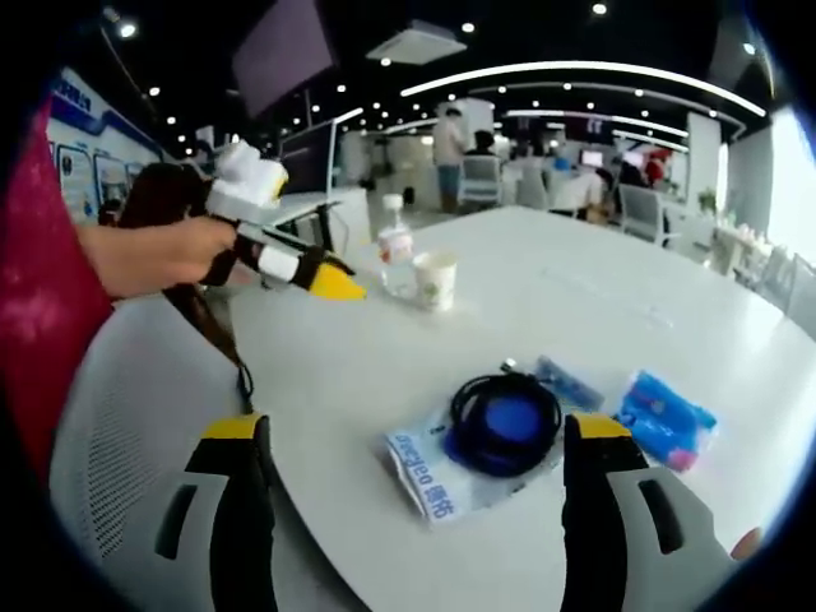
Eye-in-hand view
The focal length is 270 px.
**Can you tell me if the paper cup is narrow enough for a gripper that opens to 13 centimeters?
Options: No | Yes**
Yes

**To move the bottle located at x=395, y=239 onto the spot where the paper cup located at x=435, y=267 is, which way and how far in camera left/right, up/down and forward/back?
Options: 7 centimeters right, 5 centimeters down and 0 centimeters back | 7 centimeters right, 5 centimeters up and 0 centimeters back | 7 centimeters left, 5 centimeters up and 0 centimeters back | 7 centimeters left, 5 centimeters down and 0 centimeters back**
7 centimeters right, 5 centimeters down and 0 centimeters back

